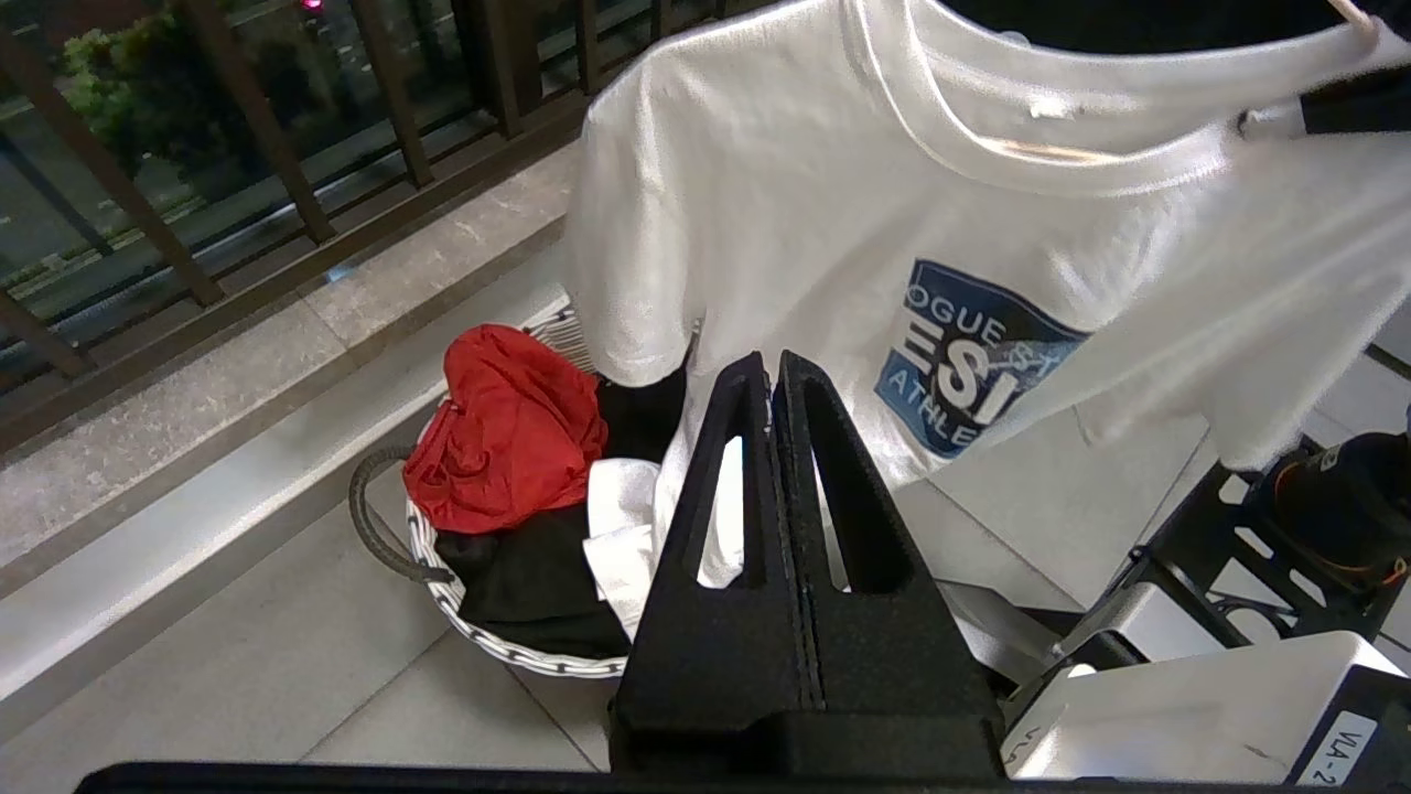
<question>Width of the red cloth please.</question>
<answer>164 mm</answer>
